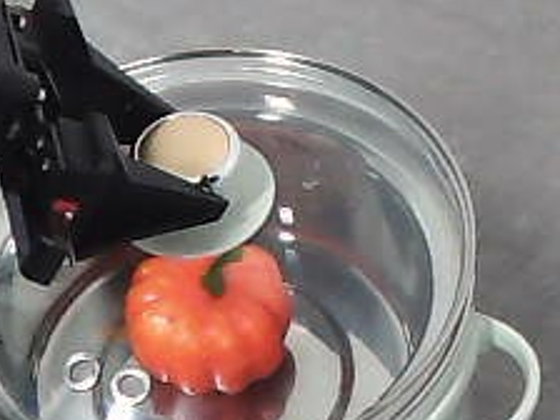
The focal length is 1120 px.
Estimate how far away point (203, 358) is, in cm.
52.3
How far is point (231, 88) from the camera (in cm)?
56.4
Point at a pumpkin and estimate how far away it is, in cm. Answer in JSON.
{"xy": [208, 316], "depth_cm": 51.7}
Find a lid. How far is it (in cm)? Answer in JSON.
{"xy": [368, 223], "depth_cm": 56.4}
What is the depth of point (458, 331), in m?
0.468
